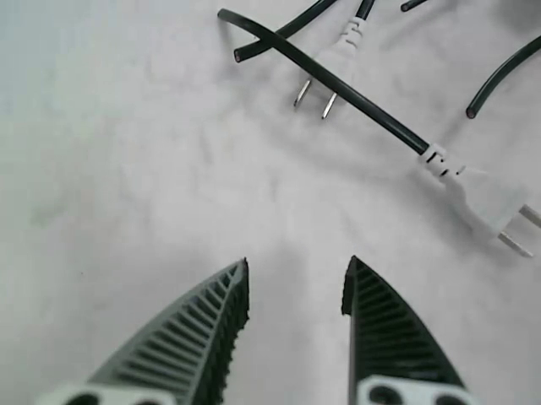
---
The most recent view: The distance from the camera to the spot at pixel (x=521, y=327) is 13 centimeters.
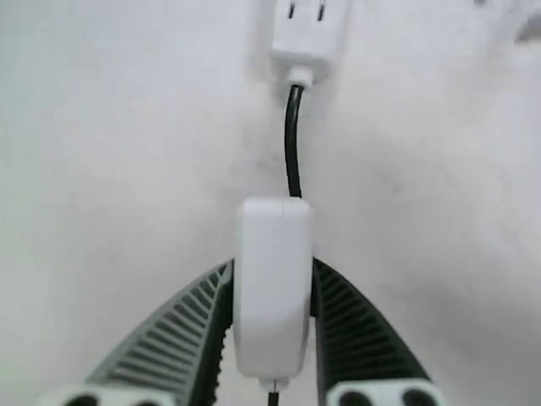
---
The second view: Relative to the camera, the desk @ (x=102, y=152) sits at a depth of 18 centimeters.
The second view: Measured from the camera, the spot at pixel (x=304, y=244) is 11 centimeters away.
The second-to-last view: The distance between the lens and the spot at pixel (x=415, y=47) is 15 centimeters.
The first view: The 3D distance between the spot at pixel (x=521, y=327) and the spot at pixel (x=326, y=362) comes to 6 centimeters.
